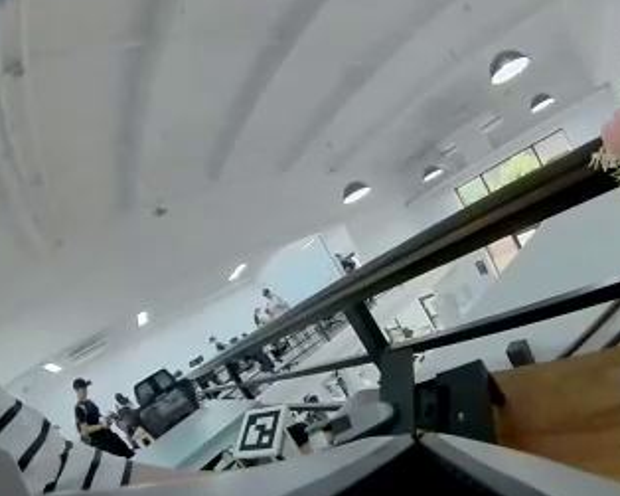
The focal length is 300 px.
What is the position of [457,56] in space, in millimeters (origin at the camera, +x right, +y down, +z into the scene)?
(2015, -3068, 3933)

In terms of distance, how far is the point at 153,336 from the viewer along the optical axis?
15.882ft

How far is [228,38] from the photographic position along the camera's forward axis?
10.457 feet

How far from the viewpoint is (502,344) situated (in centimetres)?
190.9

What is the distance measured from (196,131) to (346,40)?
7.565ft

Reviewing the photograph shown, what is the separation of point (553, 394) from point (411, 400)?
24.3cm

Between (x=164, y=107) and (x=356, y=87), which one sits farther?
(x=356, y=87)

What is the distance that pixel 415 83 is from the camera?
4477 millimetres

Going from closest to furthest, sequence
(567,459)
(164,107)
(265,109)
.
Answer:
(567,459) → (164,107) → (265,109)

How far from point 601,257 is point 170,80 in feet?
14.255

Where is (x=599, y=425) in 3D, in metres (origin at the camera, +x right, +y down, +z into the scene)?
(0.331, 0.212, 0.204)

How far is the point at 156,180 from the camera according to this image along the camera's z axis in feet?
15.289

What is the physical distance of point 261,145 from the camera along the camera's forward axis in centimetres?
509.0

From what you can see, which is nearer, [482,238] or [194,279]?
[482,238]

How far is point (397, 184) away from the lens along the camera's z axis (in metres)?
6.440

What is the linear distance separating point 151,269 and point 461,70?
5903 millimetres

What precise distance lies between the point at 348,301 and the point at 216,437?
4.065ft

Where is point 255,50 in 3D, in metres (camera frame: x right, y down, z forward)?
(-0.766, -2.339, 3.499)

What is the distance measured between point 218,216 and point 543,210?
5486 mm

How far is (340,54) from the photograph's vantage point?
12.754ft

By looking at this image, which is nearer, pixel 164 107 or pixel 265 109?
pixel 164 107

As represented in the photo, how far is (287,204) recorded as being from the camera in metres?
5.933

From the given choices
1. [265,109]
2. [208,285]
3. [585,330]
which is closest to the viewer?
[585,330]
